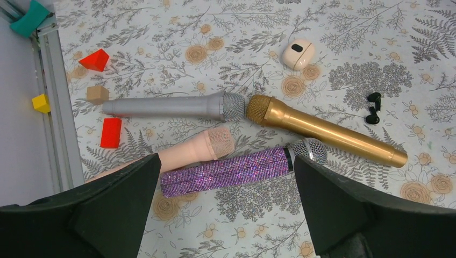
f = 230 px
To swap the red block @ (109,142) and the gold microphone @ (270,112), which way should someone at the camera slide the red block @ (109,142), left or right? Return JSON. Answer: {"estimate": "right"}
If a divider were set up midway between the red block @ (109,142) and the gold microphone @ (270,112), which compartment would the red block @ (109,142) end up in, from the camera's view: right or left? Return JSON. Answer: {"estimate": "left"}
